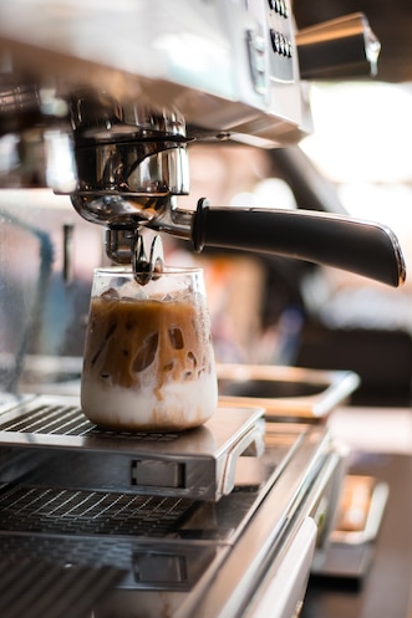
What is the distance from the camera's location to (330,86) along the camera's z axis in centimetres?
395

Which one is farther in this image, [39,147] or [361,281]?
[361,281]

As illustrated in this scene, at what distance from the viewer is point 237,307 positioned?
319 cm

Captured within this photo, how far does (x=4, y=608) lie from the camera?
0.63 metres

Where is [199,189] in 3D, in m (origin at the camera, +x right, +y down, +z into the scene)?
(-0.01, -0.26, 2.15)

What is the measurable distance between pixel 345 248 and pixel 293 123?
0.57 ft

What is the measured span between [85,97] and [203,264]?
216 cm

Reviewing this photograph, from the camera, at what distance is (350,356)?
2582 millimetres

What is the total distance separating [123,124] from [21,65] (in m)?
0.20

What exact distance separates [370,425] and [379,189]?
2.26m

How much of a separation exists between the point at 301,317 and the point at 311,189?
0.95 meters

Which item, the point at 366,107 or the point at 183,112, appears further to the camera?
the point at 366,107

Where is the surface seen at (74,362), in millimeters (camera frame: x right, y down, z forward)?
(-152, 62, 1156)

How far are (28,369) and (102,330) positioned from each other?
9.5 inches

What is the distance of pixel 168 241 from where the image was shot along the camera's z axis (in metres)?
2.70

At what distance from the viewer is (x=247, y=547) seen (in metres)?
0.71

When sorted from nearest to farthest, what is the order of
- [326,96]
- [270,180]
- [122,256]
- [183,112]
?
[183,112] → [122,256] → [270,180] → [326,96]

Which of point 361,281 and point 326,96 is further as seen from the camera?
point 326,96

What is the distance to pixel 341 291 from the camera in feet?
10.7

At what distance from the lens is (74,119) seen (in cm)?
74

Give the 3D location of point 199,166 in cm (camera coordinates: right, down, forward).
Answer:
(-2, -44, 310)

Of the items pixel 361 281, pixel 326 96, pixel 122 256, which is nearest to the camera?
pixel 122 256

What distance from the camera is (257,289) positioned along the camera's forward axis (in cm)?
314
